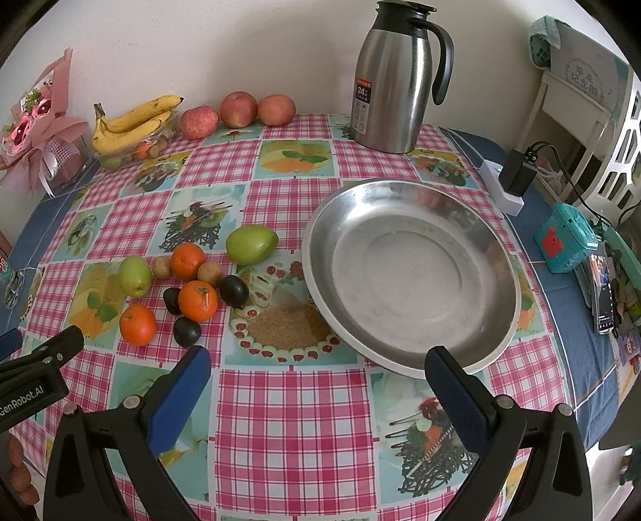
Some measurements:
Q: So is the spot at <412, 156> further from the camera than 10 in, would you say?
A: Yes
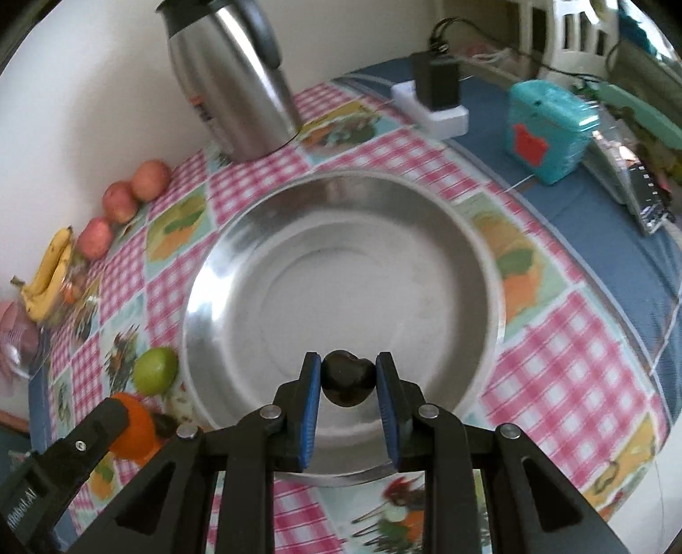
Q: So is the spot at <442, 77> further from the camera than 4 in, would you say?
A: Yes
